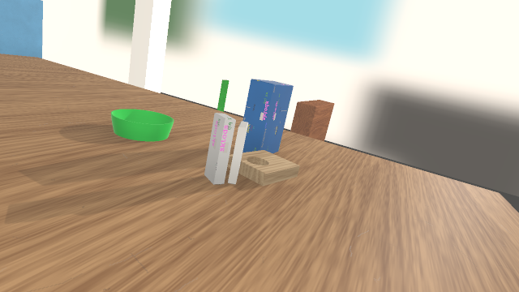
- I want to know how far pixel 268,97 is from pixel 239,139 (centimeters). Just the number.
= 9.6
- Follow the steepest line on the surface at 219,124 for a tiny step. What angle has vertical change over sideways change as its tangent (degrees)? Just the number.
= 90
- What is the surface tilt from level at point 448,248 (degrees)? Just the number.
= 0
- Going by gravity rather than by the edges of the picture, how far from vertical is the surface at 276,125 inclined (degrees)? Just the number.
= 0
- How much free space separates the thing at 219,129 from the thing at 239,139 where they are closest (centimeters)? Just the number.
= 0.5
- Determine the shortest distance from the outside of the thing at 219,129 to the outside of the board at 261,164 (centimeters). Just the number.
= 2.8
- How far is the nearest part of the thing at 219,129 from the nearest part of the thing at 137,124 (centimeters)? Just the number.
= 9.9
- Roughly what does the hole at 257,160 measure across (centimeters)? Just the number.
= 2.5
